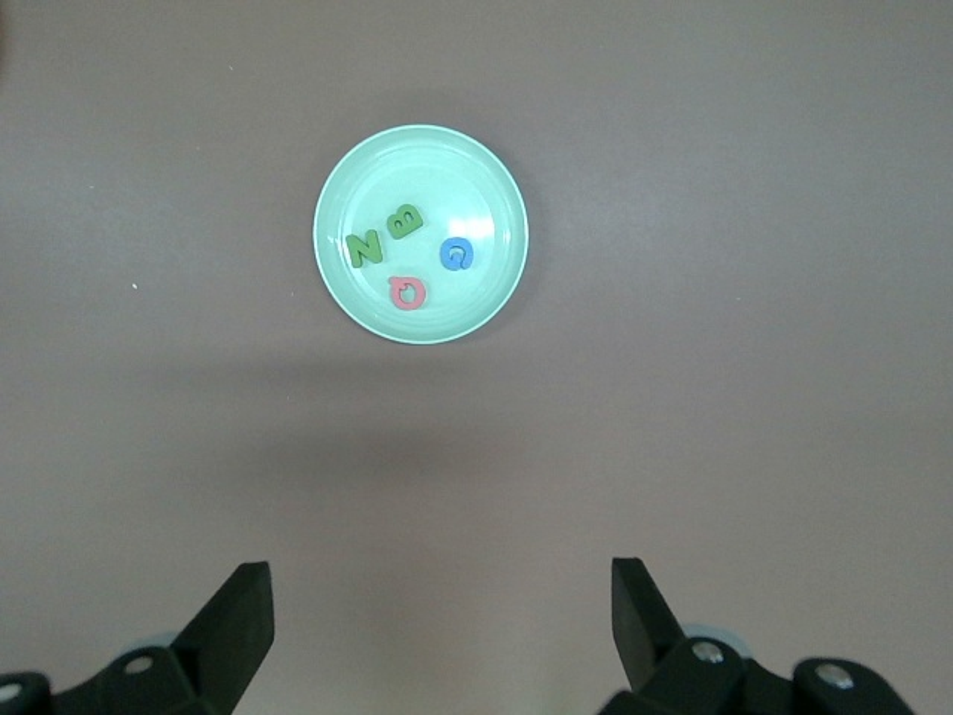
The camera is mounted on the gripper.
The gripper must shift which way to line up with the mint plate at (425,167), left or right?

left

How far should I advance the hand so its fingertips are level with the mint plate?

15.8 inches

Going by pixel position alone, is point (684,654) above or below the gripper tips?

below

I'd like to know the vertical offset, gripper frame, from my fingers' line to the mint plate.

up: 7.7 inches

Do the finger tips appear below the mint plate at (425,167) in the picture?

yes

